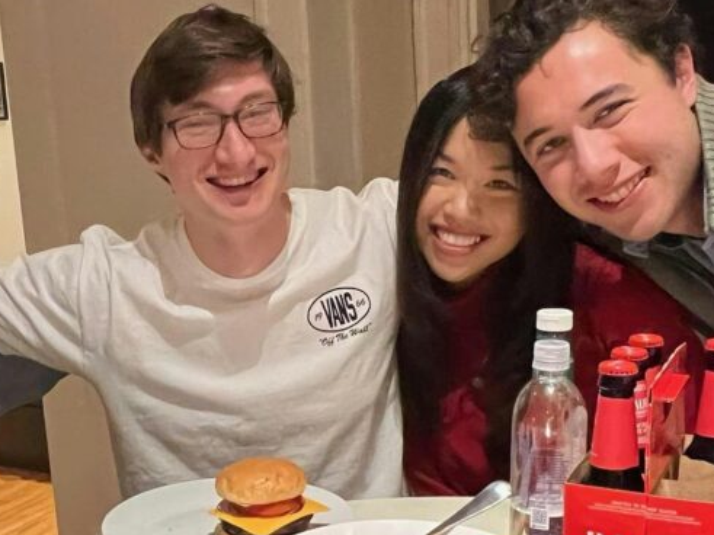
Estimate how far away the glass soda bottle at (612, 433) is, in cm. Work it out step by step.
Edge pixels: (615, 359), (615, 488)
Actual size: about 14.9 cm
Size in the image = 488 - 359 = 129 px
Focal length: about 940 px
Depth = focal length * actual size / size in the image = 940 * 14.9 / 129 = 108.6 cm
